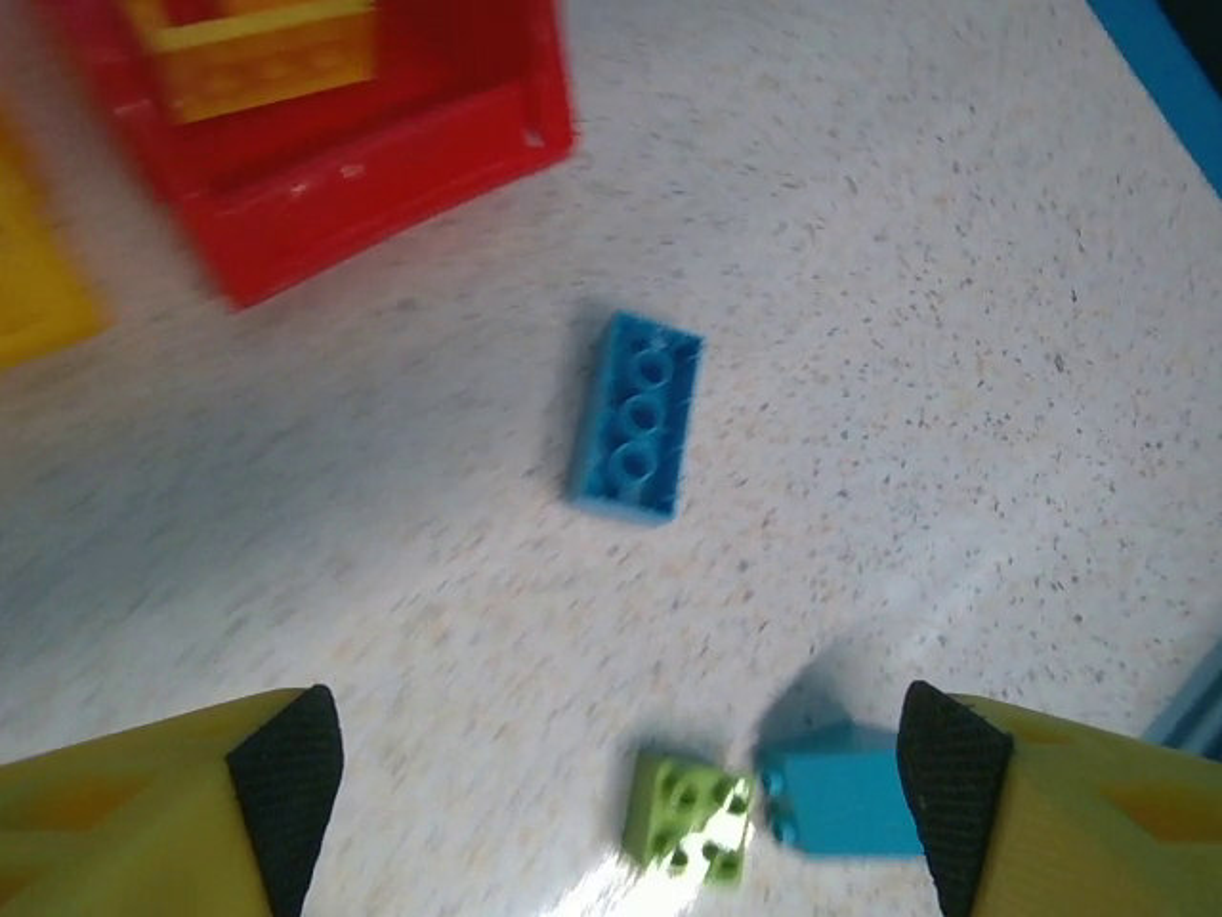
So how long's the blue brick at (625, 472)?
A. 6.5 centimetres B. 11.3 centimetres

A

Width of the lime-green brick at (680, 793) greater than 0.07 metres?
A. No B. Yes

A

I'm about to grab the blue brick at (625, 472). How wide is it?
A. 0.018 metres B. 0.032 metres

B

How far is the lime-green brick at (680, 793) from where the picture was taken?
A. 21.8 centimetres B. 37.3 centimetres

A

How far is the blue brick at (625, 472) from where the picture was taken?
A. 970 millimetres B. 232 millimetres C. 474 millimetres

B

